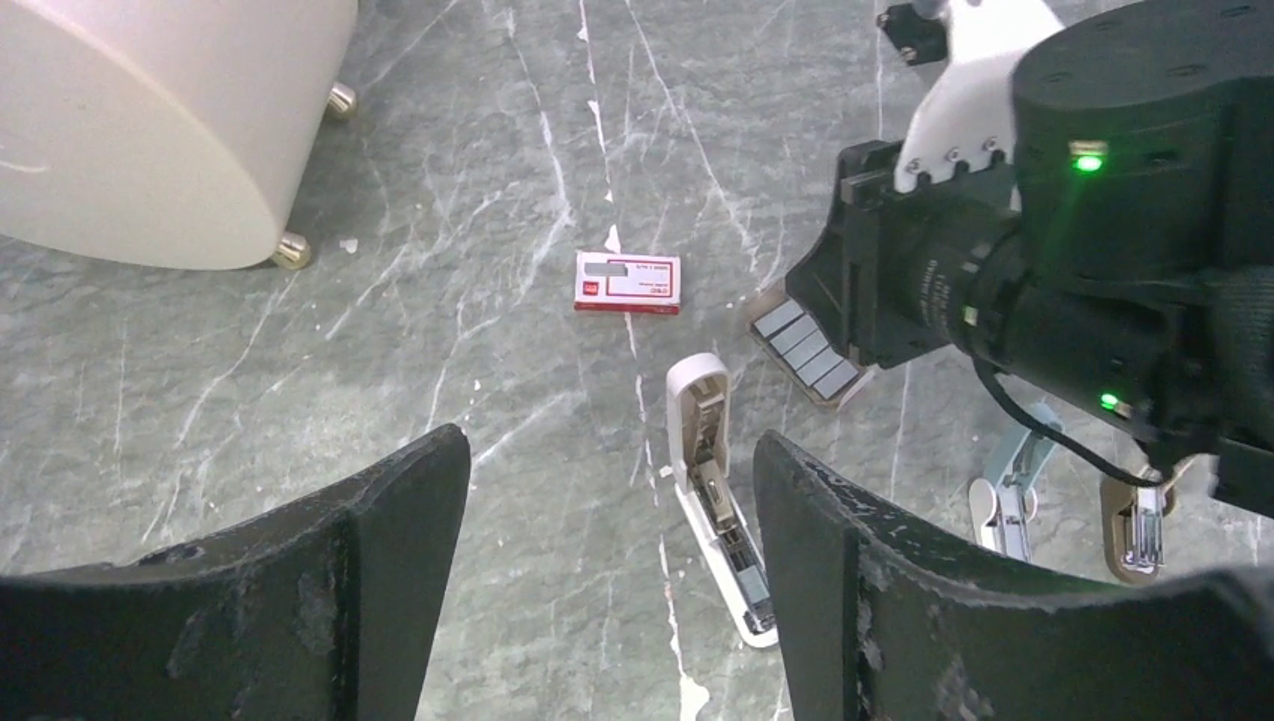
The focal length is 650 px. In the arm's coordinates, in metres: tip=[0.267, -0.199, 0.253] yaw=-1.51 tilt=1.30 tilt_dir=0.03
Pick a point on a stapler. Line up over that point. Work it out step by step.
Stapler: pixel (720, 503)
Where the gripper would land: (585, 565)
Gap right in the image: about 0.072 m
Gap up in the image: about 0.029 m
Image right, in the arm's axes = (cos(yaw), sin(yaw)) = (cos(-1.51), sin(-1.51)) = (0.061, -0.998)
Image up, in the arm's axes = (-sin(yaw), cos(yaw)) = (0.998, 0.061)
Move = gap right * image right + gap up * image up = 0.072 * (0.061, -0.998) + 0.029 * (0.998, 0.061) = (0.033, -0.070) m
New position = tip + move = (0.267, -0.199) + (0.033, -0.070) = (0.300, -0.269) m
Length of the move = sqrt(0.033^2 + (-0.070)^2) = 0.077 m
Lined up already (within 0.02 m)? 0.077 >= 0.02, so no
